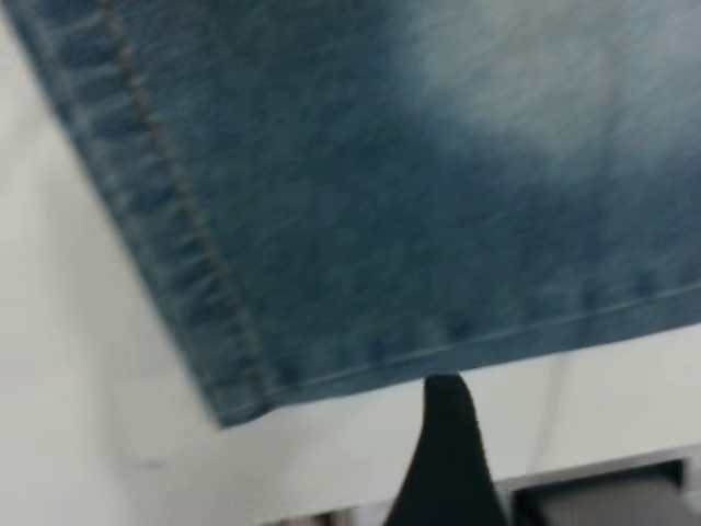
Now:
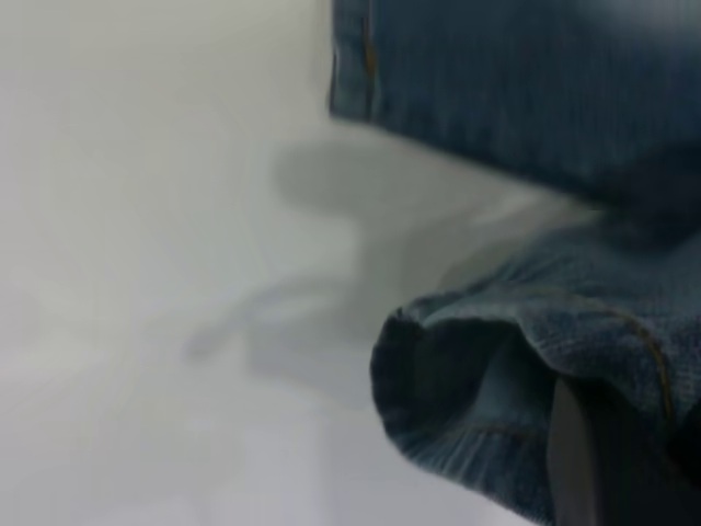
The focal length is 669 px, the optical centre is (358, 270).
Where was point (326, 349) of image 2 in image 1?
out of view
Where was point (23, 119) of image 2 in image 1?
out of view
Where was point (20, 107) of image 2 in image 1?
out of view
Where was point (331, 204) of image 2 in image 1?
out of view
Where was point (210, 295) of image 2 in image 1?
out of view
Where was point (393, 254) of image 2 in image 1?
out of view
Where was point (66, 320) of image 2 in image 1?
out of view
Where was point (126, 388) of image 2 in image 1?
out of view
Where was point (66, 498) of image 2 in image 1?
out of view
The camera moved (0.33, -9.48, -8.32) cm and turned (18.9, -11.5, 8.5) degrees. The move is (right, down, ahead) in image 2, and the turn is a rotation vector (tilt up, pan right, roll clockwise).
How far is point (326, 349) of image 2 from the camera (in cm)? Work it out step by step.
Same point in image 1: out of view, so can't triangulate
Depth by eye ≈ 27.2 cm
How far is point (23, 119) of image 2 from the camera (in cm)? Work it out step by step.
Same point in image 1: out of view, so can't triangulate
Depth by eye ≈ 27.5 cm
